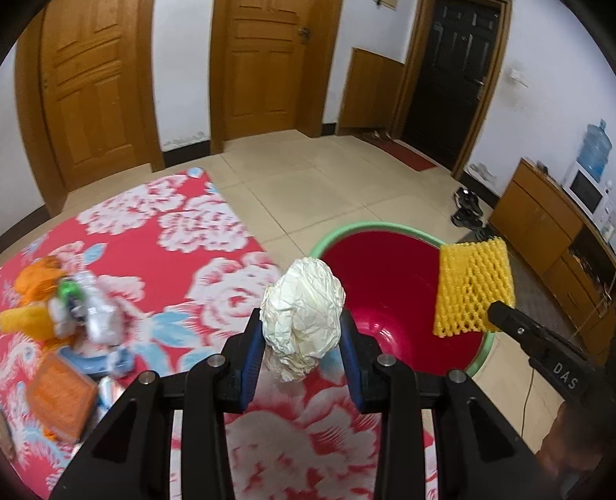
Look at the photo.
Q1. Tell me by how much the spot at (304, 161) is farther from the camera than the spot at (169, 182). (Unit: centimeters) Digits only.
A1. 129

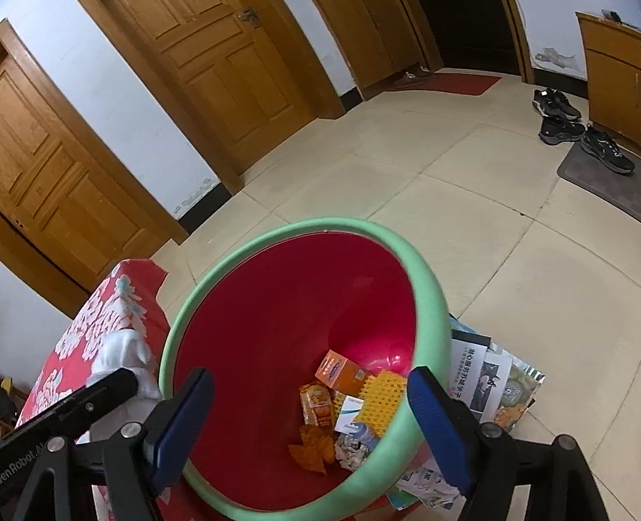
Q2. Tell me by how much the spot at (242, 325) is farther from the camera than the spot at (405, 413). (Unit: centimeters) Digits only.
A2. 19

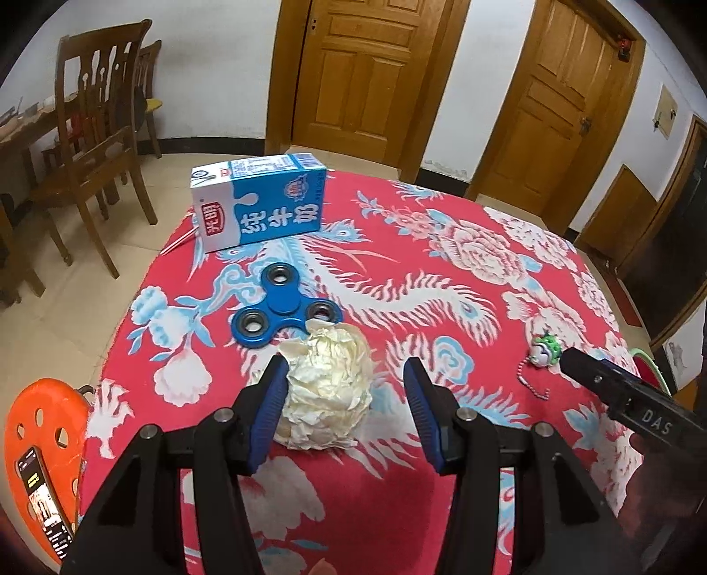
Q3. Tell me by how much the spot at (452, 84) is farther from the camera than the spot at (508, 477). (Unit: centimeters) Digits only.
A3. 97

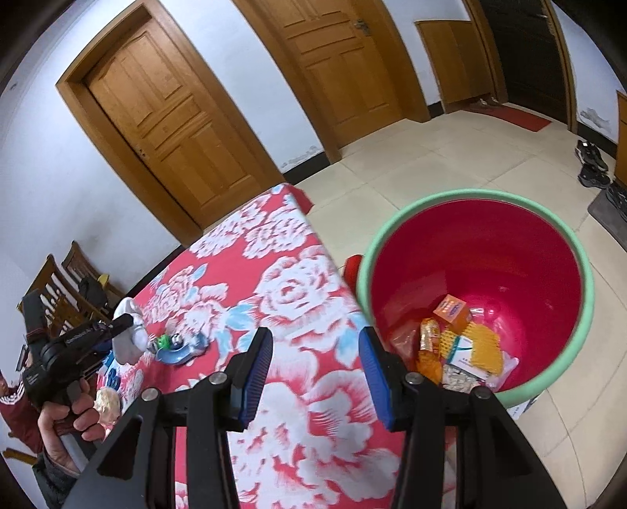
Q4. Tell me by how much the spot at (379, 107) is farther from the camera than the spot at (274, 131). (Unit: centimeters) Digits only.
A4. 23

